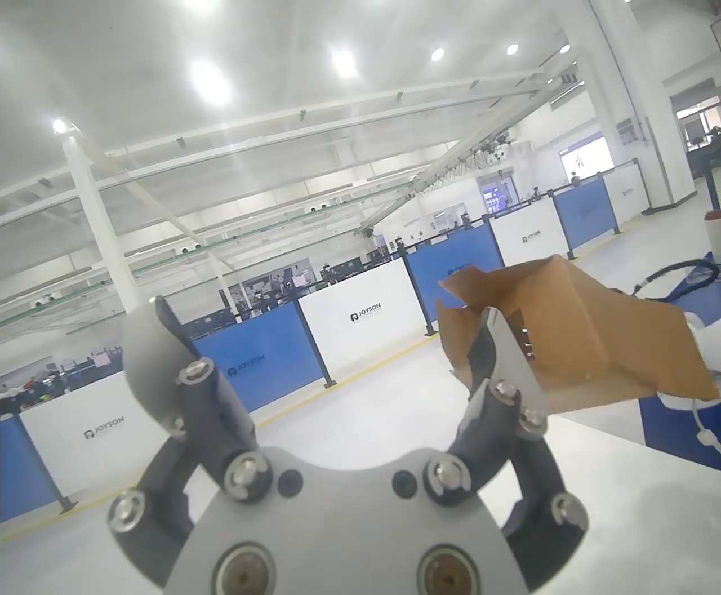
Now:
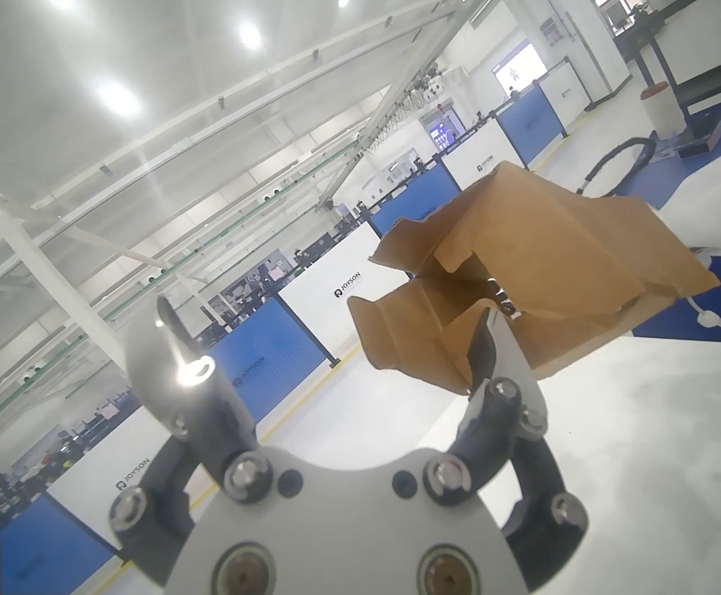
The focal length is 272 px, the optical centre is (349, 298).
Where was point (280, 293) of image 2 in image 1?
[300, 300]
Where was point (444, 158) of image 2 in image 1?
[492, 220]
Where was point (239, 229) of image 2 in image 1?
[279, 230]
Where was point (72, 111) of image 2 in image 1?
[169, 82]
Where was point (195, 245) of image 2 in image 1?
[234, 232]
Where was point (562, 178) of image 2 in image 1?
[603, 273]
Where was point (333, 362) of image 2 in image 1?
[329, 382]
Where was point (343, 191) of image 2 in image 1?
[385, 224]
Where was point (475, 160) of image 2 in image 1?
[522, 231]
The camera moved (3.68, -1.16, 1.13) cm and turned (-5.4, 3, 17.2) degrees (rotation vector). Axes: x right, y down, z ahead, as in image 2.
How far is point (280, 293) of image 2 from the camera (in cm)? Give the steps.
In image 1: (300, 300)
Lens distortion: small
Without the rotation = (300, 300) rotated by (5.4, -3, -17.2) degrees = (284, 291)
Shift in x = 284 - 280 = 4 px, too small to triangulate
Estimated depth ≈ 309.4 cm
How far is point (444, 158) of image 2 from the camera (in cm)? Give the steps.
In image 1: (492, 220)
Lens distortion: small
Without the rotation = (492, 220) rotated by (5.4, -3, -17.2) degrees = (446, 156)
Shift in x = 446 - 444 = 2 px, too small to triangulate
Estimated depth ≈ 358.0 cm
